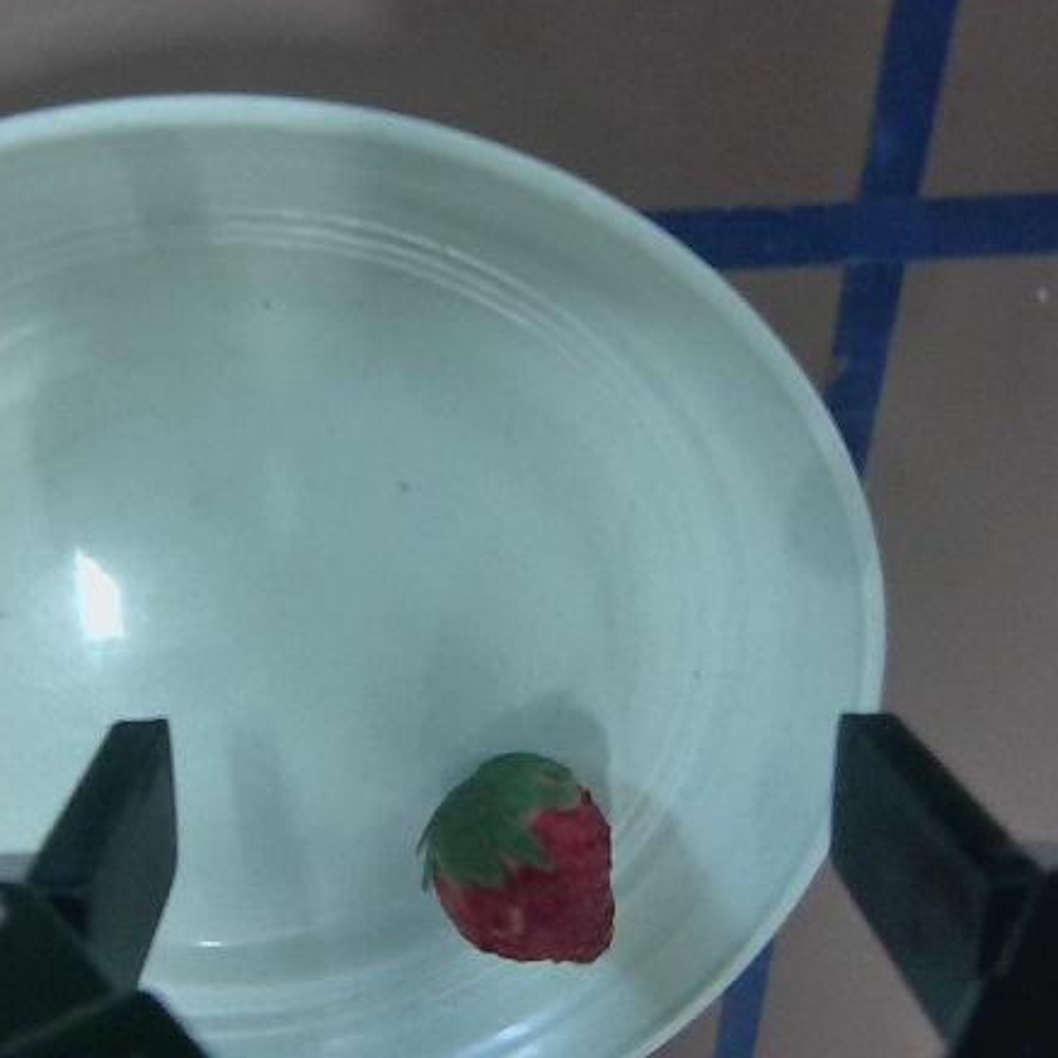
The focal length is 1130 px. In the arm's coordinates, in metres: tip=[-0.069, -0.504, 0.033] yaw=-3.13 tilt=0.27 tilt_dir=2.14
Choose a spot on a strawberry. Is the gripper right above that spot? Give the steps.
Strawberry: pixel (516, 841)
Where the gripper would land: (469, 637)
Gap right in the image ≈ 0.007 m
Gap up in the image ≈ -0.033 m
Image right, in the arm's axes = (cos(yaw), sin(yaw)) = (cos(-3.13), sin(-3.13)) = (-1.000, -0.012)
Image up, in the arm's axes = (-sin(yaw), cos(yaw)) = (0.012, -1.000)
Move = gap right * image right + gap up * image up = 0.007 * (-1.000, -0.012) + (-0.033) * (0.012, -1.000) = (-0.007, 0.033) m
Target = tip + move = (-0.069, -0.504) + (-0.007, 0.033) = (-0.076, -0.471) m
Distance to move = sqrt((-0.007)^2 + 0.033^2) = 0.034 m
Lined up (within 0.02 m)? 0.034 >= 0.02, so no
